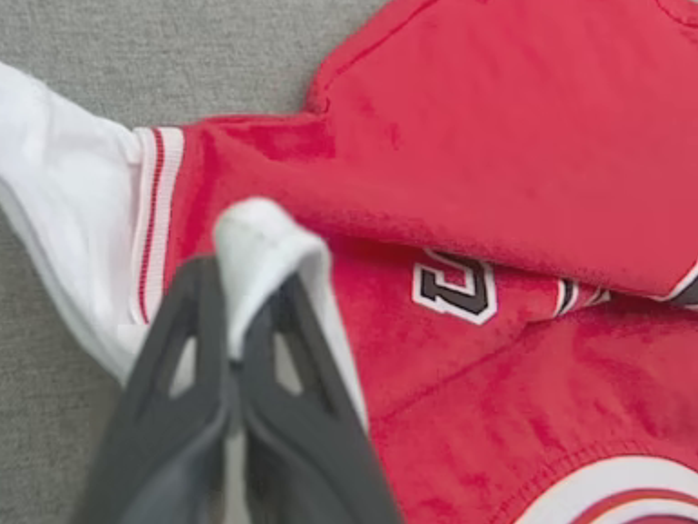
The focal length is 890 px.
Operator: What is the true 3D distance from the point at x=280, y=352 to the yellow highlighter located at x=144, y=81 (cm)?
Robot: not in frame
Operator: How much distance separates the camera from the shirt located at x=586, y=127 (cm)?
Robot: 32.3
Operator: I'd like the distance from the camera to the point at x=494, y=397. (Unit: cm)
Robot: 26.0
